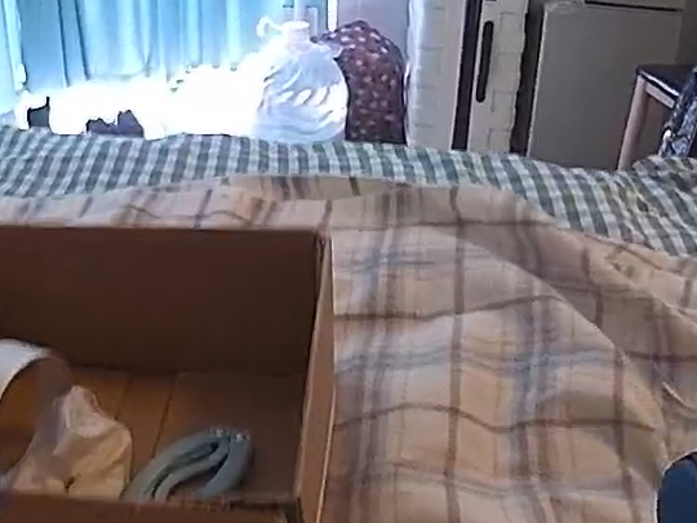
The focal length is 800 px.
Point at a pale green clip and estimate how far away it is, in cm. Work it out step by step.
Position in the image: (194, 464)
Edges: (147, 464), (249, 464)
Span in pixels = 249 − 147 = 102 px
True span ≈ 5.6 cm
Distance = focal length × true span / span in pixels = 800 × 5.6 / 102 = 43.9 cm
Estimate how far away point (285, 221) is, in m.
0.611
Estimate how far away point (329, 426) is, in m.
0.408
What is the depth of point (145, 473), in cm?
41.0
